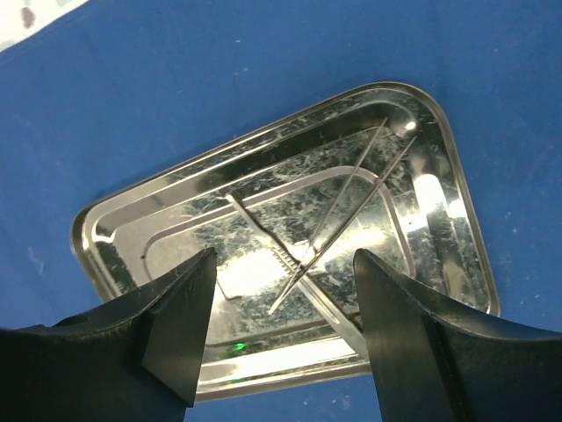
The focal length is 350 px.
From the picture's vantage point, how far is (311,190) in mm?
197

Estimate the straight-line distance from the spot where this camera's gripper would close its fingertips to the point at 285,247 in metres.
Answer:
0.063

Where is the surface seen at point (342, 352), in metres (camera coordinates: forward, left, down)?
(0.227, -0.036, 0.089)

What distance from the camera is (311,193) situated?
7.79 inches

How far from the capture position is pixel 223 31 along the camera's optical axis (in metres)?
0.179

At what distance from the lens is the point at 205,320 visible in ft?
0.427

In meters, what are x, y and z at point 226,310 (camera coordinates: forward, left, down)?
(0.237, 0.042, 0.065)

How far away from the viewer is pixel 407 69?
16.6 centimetres

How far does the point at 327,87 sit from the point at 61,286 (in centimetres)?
24.1

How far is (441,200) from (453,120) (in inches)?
1.61

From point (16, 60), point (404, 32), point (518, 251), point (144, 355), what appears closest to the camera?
point (144, 355)

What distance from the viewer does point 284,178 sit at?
199mm

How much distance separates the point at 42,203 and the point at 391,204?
0.234 meters

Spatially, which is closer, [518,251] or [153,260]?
[518,251]

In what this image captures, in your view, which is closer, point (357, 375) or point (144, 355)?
point (144, 355)

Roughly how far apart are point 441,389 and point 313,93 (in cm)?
15.0

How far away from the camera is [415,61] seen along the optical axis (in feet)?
0.540

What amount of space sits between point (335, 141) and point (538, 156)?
100 millimetres

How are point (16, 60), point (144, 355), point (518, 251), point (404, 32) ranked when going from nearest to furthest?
point (144, 355) → point (404, 32) → point (518, 251) → point (16, 60)

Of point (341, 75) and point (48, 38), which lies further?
point (48, 38)

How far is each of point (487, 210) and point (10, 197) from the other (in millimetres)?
309

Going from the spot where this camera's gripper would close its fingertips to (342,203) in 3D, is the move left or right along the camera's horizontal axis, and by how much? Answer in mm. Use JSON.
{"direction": "right", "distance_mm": 32}

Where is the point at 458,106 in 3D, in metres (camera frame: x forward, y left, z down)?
(0.167, -0.083, -0.053)

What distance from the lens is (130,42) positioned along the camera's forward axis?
0.191m

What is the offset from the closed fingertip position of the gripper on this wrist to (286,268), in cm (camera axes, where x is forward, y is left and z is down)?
(6.7, -0.1, 1.5)

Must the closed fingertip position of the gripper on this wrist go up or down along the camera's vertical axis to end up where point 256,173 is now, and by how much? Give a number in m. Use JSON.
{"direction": "up", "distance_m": 0.043}

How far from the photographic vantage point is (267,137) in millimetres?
190
